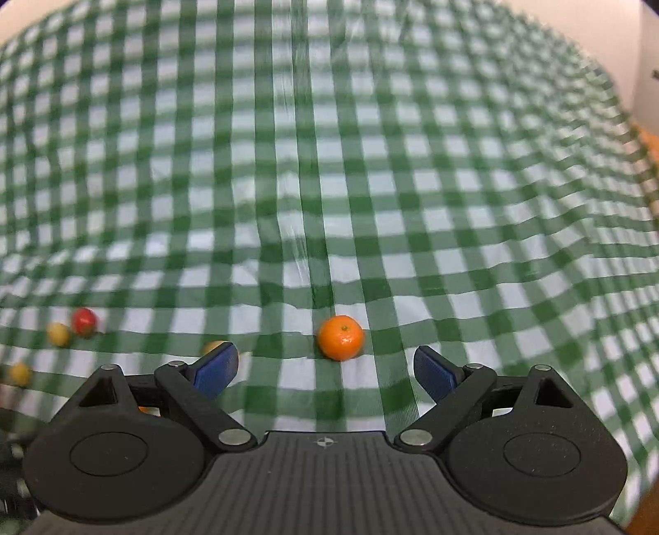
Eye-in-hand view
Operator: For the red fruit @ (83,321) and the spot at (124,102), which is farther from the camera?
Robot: The spot at (124,102) is deeper.
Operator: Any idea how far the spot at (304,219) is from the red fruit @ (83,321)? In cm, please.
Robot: roughly 27.6 centimeters
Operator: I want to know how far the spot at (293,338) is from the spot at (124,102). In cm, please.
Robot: I'd say 43.8 centimeters.
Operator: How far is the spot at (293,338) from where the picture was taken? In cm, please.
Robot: Approximately 27.4 centimeters.
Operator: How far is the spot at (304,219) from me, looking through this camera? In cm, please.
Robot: 35.1 centimeters from the camera.
